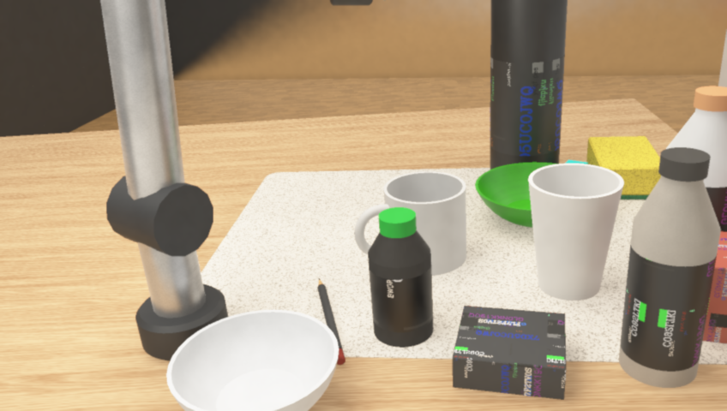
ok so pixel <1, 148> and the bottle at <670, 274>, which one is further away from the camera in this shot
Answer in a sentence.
It would be pixel <1, 148>.
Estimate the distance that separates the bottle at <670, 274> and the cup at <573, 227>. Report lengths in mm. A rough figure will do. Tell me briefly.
Around 118 mm.
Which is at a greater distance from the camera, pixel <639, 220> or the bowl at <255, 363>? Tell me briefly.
the bowl at <255, 363>
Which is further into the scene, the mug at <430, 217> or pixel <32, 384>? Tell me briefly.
Probably the mug at <430, 217>.
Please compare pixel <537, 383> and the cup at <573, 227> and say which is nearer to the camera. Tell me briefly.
Pixel <537, 383>, it seems.
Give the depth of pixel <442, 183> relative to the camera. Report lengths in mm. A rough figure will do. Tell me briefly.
693 mm, roughly.
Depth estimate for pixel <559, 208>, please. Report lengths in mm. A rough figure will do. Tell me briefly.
Depth: 557 mm.
